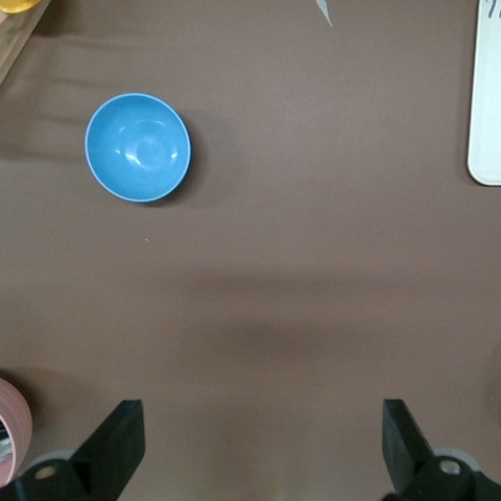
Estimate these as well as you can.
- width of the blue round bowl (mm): 133
